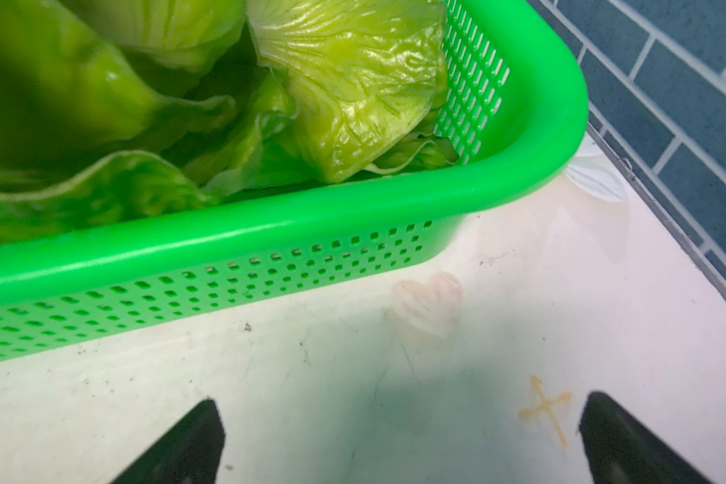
The lateral move that lines the hand up with the basket at column 261, row 230 is 3.6 centimetres left.
Along the tool axis, the basket at column 261, row 230 sits beyond the tool tip by 2.3 centimetres.
Per the wrist feed, pointing the jaws at the basket at column 261, row 230 needs a move up.
